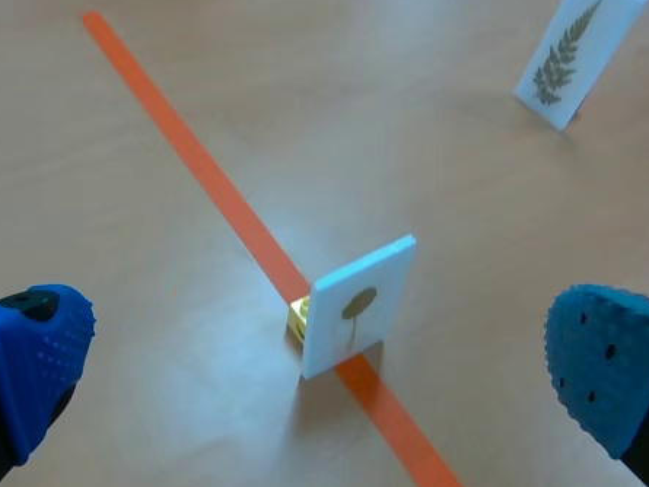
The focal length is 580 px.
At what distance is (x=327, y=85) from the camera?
19.13 inches

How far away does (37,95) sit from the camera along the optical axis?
42.9 centimetres

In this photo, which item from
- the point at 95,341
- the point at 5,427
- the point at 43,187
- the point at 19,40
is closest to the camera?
the point at 5,427

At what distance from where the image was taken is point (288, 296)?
346 mm

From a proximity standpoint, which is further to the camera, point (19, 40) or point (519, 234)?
point (19, 40)

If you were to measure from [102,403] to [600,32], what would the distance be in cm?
42.6

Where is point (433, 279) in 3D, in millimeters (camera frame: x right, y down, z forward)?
(69, 23, 373)

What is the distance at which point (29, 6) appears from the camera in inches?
19.68

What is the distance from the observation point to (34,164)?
384mm

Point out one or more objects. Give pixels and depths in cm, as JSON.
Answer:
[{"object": "fern card", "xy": [566, 43], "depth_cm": 46.5}]

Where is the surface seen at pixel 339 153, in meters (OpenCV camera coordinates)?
(0.010, -0.066, 0.434)

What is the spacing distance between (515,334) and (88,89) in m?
0.36

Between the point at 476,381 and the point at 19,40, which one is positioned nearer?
the point at 476,381

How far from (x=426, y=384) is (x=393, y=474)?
0.06 metres

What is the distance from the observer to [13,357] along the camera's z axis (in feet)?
0.27

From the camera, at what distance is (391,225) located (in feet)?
1.30

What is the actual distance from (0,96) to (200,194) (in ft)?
0.60

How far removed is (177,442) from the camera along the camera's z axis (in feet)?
0.92
